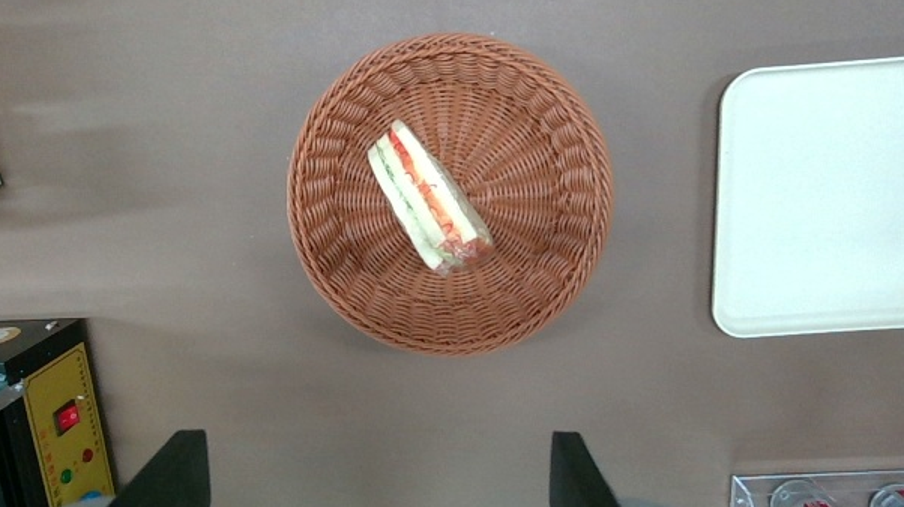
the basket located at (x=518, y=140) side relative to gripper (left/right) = Right.
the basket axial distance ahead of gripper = 41 centimetres.
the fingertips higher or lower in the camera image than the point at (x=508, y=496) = Higher.
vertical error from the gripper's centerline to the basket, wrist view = Up by 9 centimetres.
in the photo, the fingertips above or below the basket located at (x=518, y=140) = Below.
